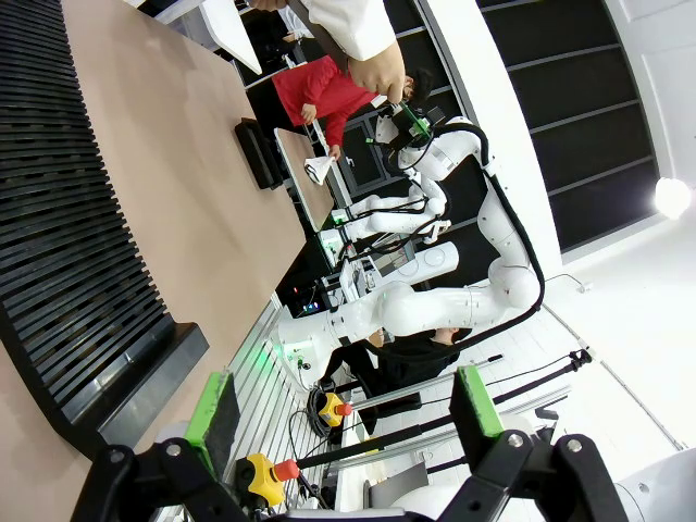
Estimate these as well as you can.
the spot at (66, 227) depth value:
10.1 inches
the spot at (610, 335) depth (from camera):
131.2 inches
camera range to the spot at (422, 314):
39.2 inches
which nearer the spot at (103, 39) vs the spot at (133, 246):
the spot at (133, 246)
